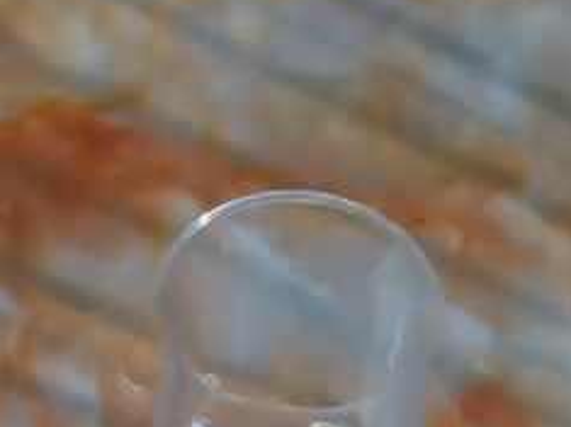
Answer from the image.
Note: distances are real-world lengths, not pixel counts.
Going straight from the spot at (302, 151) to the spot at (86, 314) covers 0.11 metres.
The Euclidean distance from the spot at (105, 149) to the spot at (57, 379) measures 0.10 metres.
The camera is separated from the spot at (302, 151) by 0.45 metres.
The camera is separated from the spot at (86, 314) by 0.45 metres.
